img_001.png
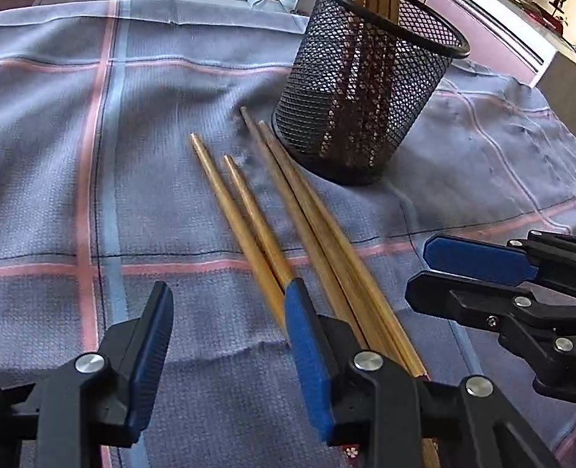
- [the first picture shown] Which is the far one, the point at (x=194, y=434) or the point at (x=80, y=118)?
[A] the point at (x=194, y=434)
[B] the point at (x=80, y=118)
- [B] the point at (x=80, y=118)
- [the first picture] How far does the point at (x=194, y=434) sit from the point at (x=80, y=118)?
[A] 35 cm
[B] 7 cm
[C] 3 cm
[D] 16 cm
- [D] 16 cm
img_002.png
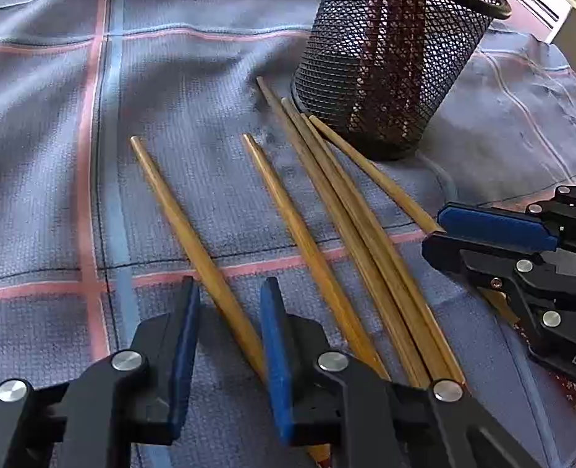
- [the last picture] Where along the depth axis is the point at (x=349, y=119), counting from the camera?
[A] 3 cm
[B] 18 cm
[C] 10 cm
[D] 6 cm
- [B] 18 cm
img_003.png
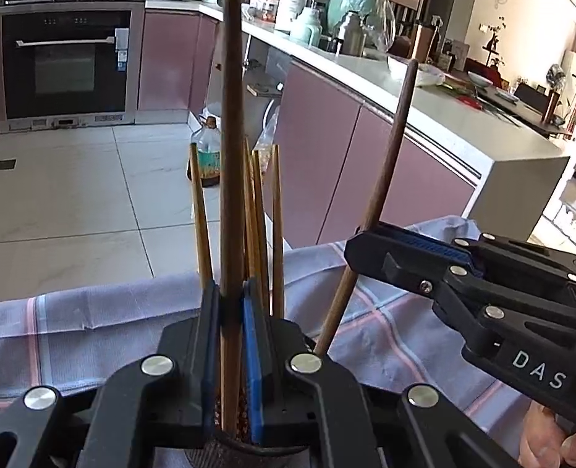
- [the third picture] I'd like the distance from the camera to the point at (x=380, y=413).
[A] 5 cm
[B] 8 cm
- [B] 8 cm
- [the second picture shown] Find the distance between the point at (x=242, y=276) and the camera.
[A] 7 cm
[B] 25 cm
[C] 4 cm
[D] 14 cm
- [D] 14 cm
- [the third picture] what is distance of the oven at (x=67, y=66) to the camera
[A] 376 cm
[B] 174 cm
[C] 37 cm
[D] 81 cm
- [B] 174 cm
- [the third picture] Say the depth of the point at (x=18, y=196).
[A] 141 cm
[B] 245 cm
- [A] 141 cm
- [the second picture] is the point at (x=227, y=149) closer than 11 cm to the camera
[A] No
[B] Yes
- [A] No
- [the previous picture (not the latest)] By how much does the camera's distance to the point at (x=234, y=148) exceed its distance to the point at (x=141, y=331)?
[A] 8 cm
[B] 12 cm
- [A] 8 cm
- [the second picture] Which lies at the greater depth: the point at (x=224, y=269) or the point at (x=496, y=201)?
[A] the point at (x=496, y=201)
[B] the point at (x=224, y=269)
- [A] the point at (x=496, y=201)
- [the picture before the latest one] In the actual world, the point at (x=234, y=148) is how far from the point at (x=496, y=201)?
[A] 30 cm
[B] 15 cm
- [B] 15 cm
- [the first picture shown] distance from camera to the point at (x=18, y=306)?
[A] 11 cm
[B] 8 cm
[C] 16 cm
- [A] 11 cm
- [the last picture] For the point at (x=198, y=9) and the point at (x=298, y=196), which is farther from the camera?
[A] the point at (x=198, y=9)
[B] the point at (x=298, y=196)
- [A] the point at (x=198, y=9)
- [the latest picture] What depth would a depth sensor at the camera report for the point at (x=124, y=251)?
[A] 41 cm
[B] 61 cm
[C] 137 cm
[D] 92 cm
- [C] 137 cm
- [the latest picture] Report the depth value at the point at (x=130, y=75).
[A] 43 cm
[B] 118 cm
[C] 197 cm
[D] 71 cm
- [C] 197 cm
